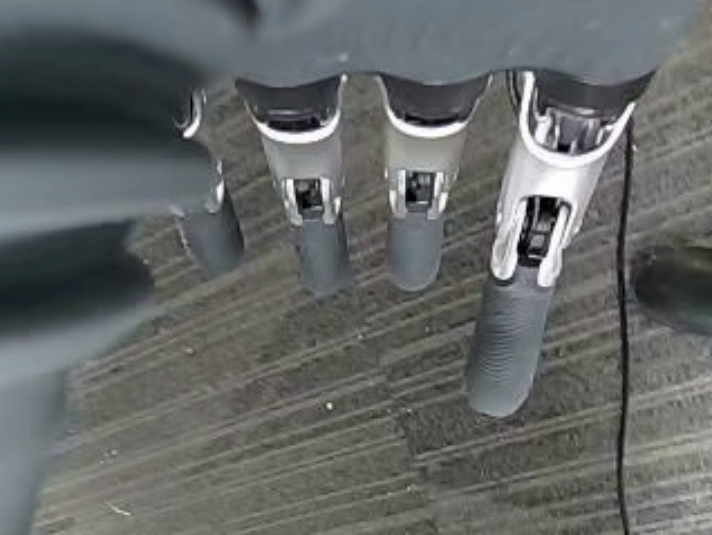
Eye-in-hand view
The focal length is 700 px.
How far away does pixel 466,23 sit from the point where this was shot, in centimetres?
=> 8.4 centimetres
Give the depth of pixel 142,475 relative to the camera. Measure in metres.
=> 0.811 metres
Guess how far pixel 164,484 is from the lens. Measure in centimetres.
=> 79.9 centimetres
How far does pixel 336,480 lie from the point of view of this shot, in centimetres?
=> 70.5 centimetres
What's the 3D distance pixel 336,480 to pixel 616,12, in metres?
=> 0.669 metres
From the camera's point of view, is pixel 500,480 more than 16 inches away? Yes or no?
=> Yes
